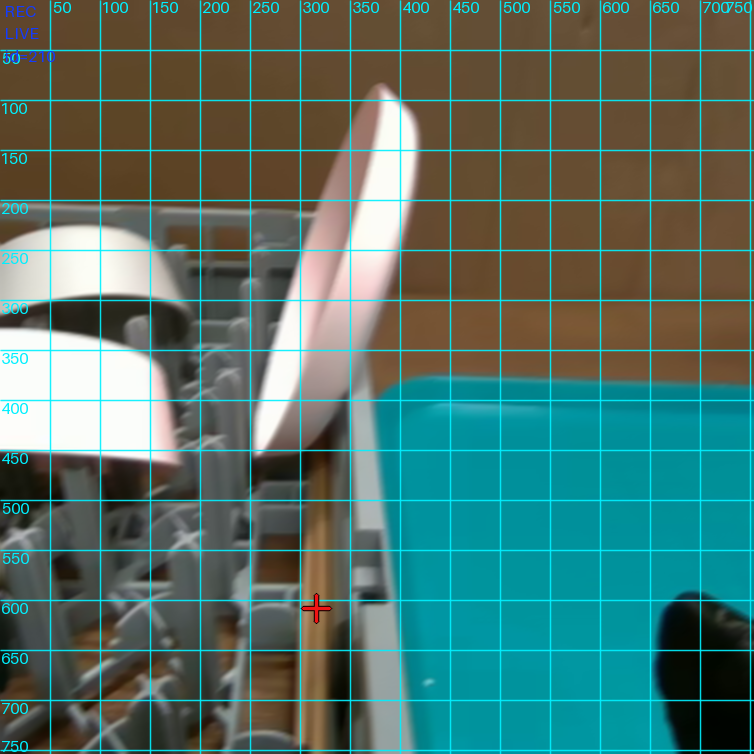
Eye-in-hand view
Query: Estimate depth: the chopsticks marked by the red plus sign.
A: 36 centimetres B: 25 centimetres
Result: B: 25 centimetres
